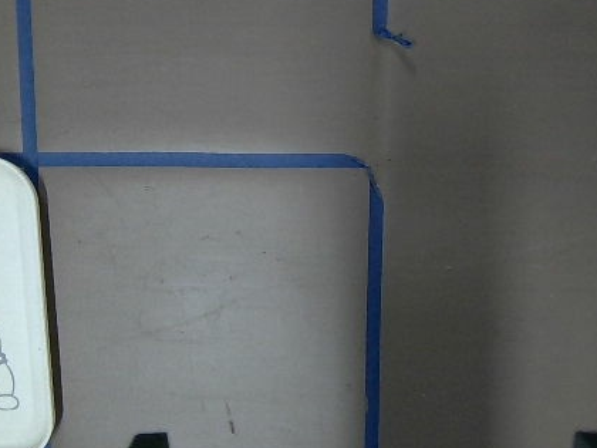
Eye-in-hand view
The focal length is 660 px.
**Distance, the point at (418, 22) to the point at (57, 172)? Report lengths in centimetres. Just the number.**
26.9

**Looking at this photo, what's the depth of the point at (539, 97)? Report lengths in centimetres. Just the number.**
44.1

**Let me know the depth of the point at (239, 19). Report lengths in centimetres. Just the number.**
44.4

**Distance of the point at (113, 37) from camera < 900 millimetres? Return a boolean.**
True

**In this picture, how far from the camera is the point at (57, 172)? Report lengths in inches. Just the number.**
18.4

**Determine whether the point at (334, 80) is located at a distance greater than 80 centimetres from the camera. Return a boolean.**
False

